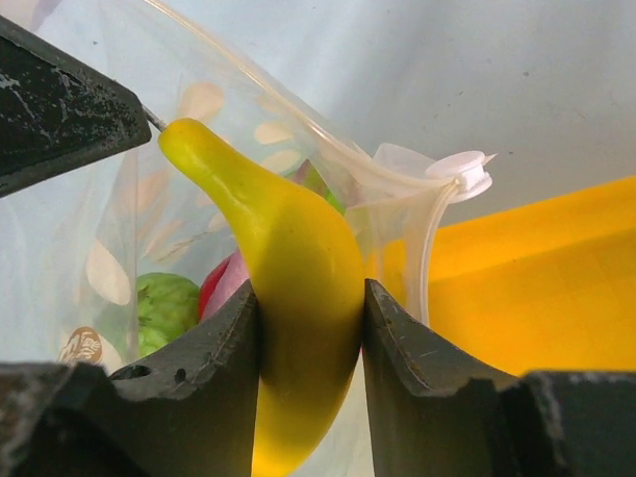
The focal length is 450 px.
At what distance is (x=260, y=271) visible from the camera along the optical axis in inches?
4.62

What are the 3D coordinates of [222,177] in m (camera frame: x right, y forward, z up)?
(-0.025, 0.117, 0.016)

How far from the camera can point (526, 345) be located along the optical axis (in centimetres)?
29.2

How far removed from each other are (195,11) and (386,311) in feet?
1.554

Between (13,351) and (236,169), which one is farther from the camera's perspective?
(13,351)

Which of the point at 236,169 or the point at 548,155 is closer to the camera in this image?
the point at 236,169

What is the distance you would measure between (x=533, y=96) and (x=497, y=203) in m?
0.106

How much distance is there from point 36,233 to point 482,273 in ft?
1.218

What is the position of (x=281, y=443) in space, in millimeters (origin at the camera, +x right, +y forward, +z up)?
(-11, 129, -59)

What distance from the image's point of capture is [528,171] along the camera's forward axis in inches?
13.54

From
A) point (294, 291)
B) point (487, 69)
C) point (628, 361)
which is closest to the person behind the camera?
point (294, 291)

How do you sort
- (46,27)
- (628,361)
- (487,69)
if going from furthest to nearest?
(46,27), (487,69), (628,361)

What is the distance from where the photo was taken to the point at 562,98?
1.196ft

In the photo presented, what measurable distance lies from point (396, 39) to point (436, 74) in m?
0.058

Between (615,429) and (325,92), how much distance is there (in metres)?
0.402

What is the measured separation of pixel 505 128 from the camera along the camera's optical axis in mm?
362

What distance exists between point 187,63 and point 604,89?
0.379 meters

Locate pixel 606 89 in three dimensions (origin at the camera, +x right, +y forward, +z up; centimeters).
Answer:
(23.4, 36.2, 12.1)

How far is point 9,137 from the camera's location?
3.53 inches

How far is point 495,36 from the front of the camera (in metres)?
0.401

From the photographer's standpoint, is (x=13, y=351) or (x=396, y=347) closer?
(x=396, y=347)

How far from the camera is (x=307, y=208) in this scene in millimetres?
118

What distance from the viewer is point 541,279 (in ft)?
1.005
